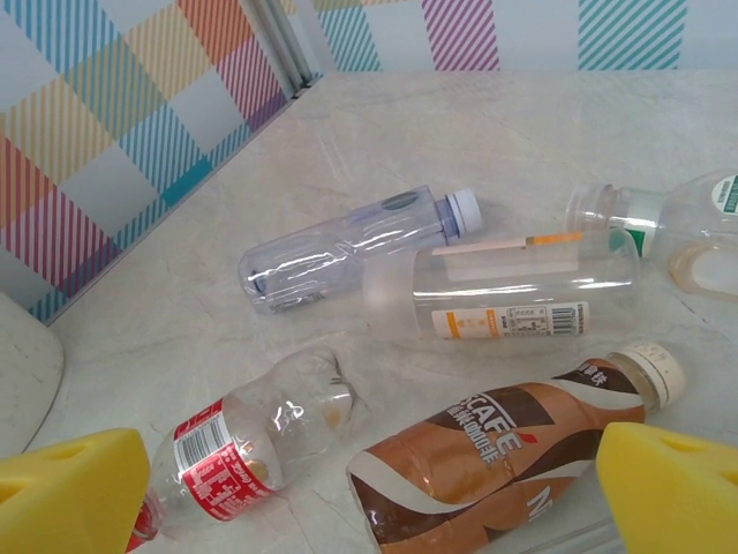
**Would you say the brown coffee bottle at (496, 461) lies more than 10 inches from where the camera is?**
no

**What's the depth to the spot at pixel (203, 344)? (Unit: inches)**
14.8 inches

**Give me the depth of the crushed red-label bottle at (253, 444). (Unit: inches)**
9.3 inches

**Which would the camera see as farther away: the spot at pixel (507, 64) or the spot at pixel (663, 418)?**
the spot at pixel (507, 64)

**Who is nearer to the camera, the spot at pixel (649, 121) or the spot at pixel (90, 271)?**
the spot at pixel (649, 121)

**How far is the spot at pixel (702, 148) from where the picture was taken? (Unit: inches)**
13.0 inches

**Estimate the distance that separates the spot at pixel (203, 344) and the brown coffee bottle at (496, 461). (Unit: inches)**
10.5 inches

**the camera and the spot at pixel (93, 530) less than 7 inches apart?**
yes

